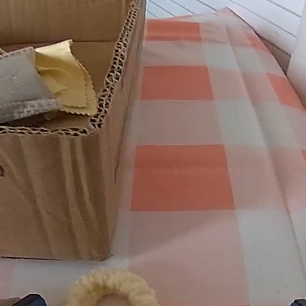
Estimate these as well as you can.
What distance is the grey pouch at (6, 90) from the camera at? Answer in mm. 210
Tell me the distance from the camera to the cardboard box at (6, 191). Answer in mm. 134
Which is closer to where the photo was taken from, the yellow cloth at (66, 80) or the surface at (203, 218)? surface at (203, 218)
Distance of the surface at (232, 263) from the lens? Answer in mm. 166
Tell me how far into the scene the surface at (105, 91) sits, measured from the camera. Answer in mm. 146
